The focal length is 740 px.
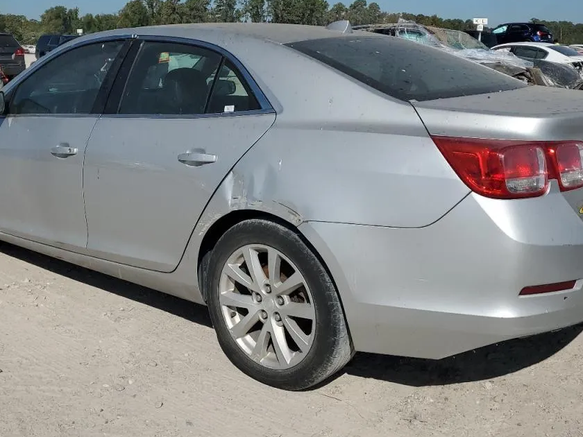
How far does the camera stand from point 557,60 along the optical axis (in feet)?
71.6

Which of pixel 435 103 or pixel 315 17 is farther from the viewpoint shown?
pixel 315 17

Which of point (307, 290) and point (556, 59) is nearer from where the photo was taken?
point (307, 290)

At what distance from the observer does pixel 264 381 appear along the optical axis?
3.40 m

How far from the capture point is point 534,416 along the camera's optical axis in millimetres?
3159

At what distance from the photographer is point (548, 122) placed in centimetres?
279

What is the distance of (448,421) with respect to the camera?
3151 millimetres

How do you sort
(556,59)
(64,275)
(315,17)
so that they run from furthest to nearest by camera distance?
(315,17)
(556,59)
(64,275)

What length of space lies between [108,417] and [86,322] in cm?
107

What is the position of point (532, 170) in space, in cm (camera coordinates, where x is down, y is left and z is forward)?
(-18, -90, 276)

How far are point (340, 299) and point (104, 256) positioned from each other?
1.54 metres

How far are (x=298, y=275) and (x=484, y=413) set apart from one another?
98cm

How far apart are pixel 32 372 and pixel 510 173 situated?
7.79 ft

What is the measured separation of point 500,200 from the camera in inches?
108

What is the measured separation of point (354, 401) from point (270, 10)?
5728 cm

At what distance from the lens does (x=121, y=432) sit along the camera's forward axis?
3.06 m

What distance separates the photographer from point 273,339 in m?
3.31

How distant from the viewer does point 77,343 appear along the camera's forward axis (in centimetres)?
387

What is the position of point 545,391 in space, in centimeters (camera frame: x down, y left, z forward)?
(76, -112, 336)

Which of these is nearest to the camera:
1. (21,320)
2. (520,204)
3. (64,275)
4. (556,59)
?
(520,204)

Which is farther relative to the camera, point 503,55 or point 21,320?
point 503,55

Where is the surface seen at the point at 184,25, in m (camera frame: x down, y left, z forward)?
(-1.07, 0.60, 4.05)

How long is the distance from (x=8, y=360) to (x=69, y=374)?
14.4 inches
